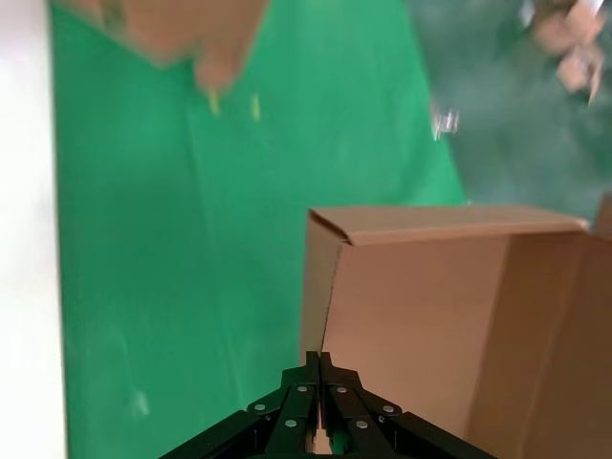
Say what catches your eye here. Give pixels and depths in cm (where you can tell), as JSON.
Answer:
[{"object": "cloth", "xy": [190, 239], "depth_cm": 36.3}, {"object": "box", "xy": [429, 306]}]

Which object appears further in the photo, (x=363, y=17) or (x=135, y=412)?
(x=363, y=17)

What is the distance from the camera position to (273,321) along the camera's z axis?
0.38 metres

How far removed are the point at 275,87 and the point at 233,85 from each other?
0.200 ft

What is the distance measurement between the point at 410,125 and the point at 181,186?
0.40m

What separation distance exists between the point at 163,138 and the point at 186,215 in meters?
0.09

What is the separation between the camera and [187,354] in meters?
0.33

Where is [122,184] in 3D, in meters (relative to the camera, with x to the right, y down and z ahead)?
(-0.172, -0.044, 0.347)

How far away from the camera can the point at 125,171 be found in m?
0.35

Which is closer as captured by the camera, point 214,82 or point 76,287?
point 76,287

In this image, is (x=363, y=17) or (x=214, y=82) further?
(x=363, y=17)

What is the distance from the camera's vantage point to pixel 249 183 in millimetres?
421

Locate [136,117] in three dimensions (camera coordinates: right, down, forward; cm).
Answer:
(-17.4, -11.6, 37.7)

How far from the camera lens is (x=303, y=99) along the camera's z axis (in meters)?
0.51

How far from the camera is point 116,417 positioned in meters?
0.28

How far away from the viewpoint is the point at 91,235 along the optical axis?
318 millimetres

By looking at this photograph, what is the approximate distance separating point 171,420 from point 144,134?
0.27m

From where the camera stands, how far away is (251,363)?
350 mm
